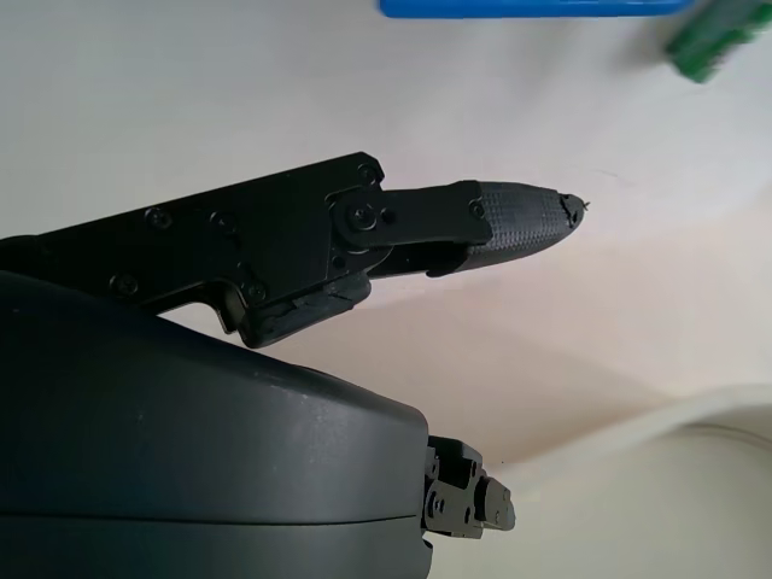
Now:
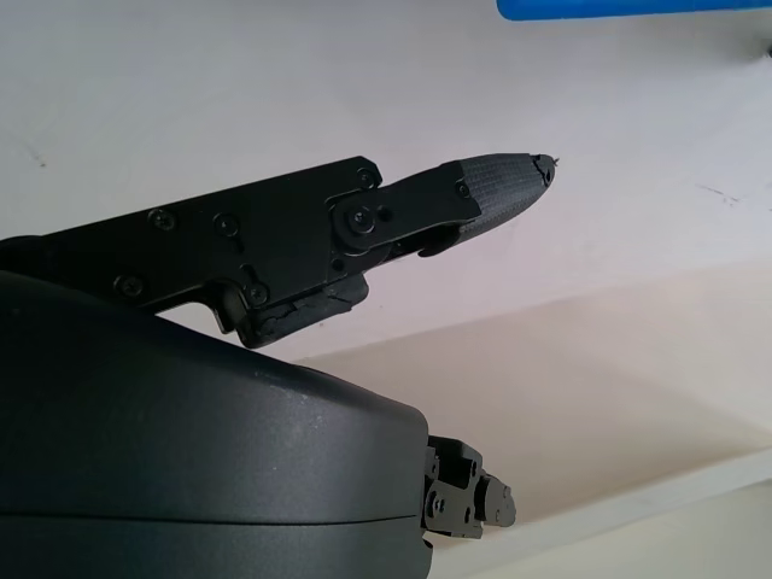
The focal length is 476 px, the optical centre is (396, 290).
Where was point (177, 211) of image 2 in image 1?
on the gripper
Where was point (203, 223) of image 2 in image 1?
on the gripper
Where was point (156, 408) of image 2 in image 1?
on the gripper
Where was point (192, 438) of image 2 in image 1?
on the gripper
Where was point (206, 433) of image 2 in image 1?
on the gripper
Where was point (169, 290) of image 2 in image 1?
on the gripper
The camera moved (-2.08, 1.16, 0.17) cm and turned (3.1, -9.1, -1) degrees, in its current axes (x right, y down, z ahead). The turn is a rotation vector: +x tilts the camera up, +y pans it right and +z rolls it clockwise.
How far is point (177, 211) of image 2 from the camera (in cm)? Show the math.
Match in image 1: it moves with the camera, so can't triangulate
Estimated depth: about 7.3 cm
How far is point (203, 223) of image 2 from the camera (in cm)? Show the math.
Match in image 1: it moves with the camera, so can't triangulate
Estimated depth: about 7.5 cm
